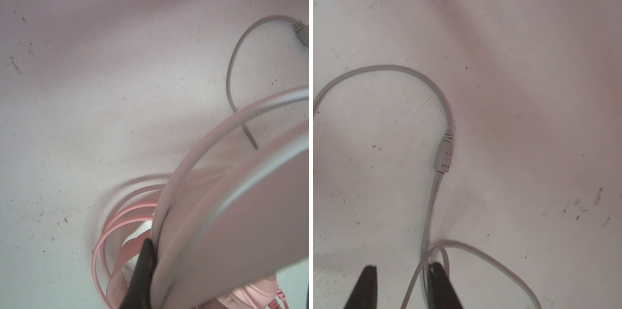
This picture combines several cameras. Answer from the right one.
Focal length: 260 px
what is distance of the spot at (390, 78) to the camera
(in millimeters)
The spot at (390, 78) sits about 211 millimeters away.
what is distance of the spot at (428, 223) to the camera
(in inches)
The spot at (428, 223) sits about 9.4 inches away.
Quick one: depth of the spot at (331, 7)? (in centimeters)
That's 18.5 centimeters.
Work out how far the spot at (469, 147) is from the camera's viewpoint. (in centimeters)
Looks like 24.7 centimeters.
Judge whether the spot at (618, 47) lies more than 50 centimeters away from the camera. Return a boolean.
False
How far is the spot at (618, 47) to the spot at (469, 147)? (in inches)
Straight line: 7.2 inches.
